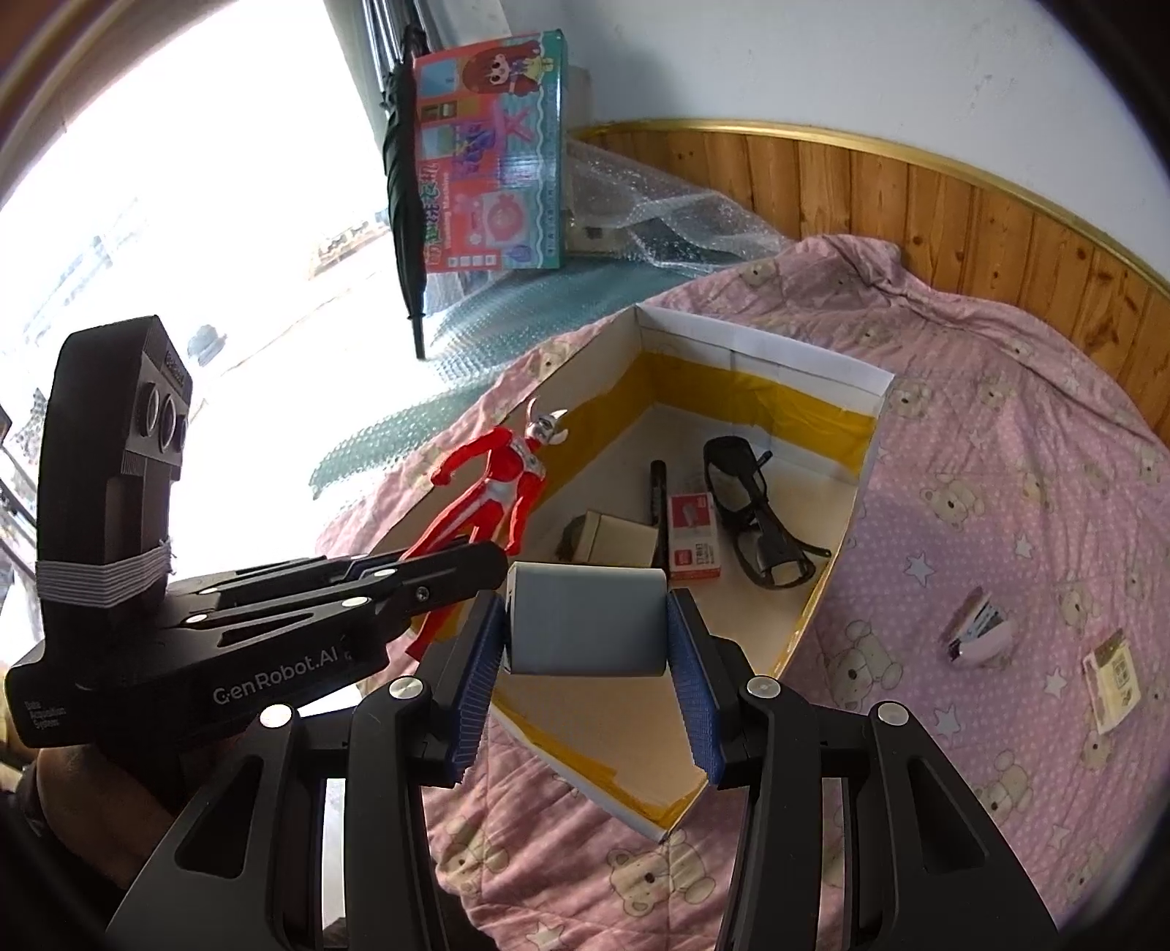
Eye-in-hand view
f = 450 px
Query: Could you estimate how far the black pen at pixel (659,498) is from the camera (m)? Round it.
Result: 0.36
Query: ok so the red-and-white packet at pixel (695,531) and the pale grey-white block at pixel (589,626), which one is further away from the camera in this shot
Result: red-and-white packet
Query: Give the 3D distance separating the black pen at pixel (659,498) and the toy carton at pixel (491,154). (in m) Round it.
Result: 0.69
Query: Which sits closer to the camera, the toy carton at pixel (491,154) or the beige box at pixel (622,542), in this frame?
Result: beige box
